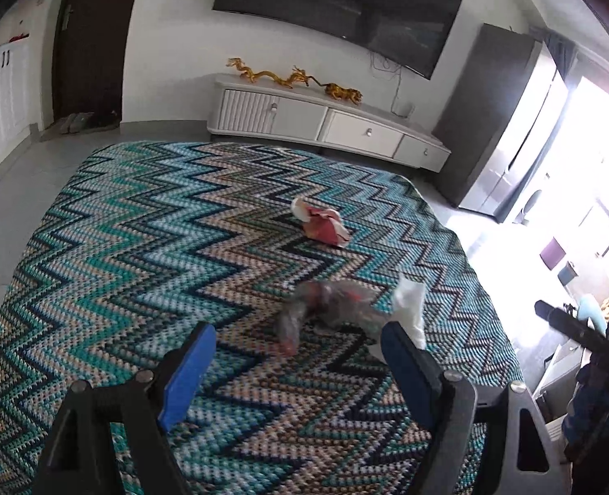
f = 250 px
The real-world distance between pixel <161, 421> and pixel <223, 337> is approximately 0.12 meters.
Judging by eye, pixel <161, 421> is 0.05 meters from the camera.
Pixel <244, 153> has a depth from the camera of 0.35 meters.
Looking at pixel <243, 77> and pixel <165, 441>, the one further back is pixel <243, 77>.
Comparing pixel <223, 337> with pixel <233, 286>, the nearer to the camera is pixel <223, 337>.
The z-distance from the camera to pixel <188, 264> is 0.20 meters.
A straight line from pixel <233, 286> to pixel <243, 77> would be 1.41 meters long.
The distance separating pixel <244, 153> and pixel <188, 264> is roughly 0.22 meters.
